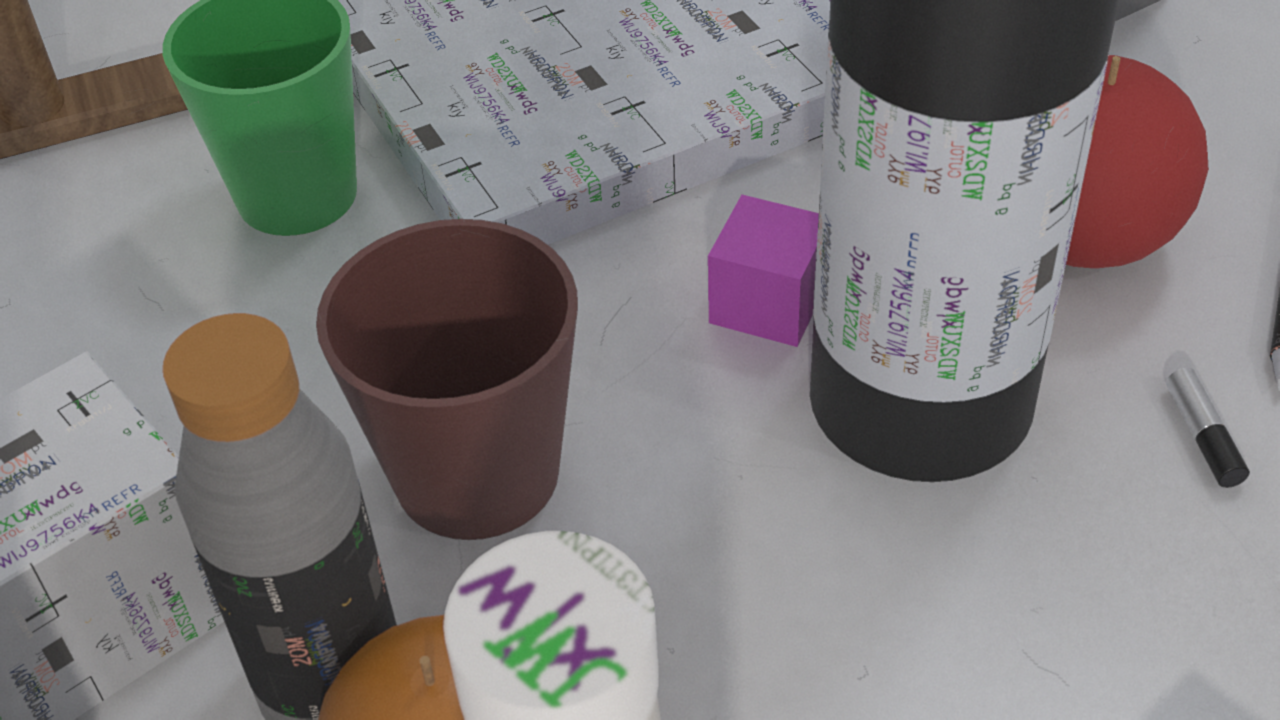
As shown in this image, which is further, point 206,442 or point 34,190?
point 34,190

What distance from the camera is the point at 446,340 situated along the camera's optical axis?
1.790 ft

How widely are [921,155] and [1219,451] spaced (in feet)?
0.541

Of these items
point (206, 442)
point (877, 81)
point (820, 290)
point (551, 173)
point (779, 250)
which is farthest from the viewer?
point (551, 173)

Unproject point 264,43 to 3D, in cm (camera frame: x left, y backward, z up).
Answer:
(14.2, -62.9, 11.9)

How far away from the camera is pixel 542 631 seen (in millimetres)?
236

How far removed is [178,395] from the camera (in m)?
0.389

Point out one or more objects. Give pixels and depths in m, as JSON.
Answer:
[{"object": "block", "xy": [764, 271], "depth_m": 0.564}, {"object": "bottle", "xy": [273, 512], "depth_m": 0.410}]

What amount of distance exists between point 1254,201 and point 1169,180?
8.6cm

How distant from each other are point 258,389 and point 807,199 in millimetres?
299

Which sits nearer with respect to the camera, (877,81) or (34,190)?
(877,81)

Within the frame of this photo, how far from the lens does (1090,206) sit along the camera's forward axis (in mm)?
560

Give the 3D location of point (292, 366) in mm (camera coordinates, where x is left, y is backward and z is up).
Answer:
(83, -400, -2)

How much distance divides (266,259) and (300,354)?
0.053 m

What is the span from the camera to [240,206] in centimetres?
63.1

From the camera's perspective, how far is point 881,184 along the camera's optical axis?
0.459 m

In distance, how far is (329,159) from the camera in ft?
2.012

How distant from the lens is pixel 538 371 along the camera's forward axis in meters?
0.476
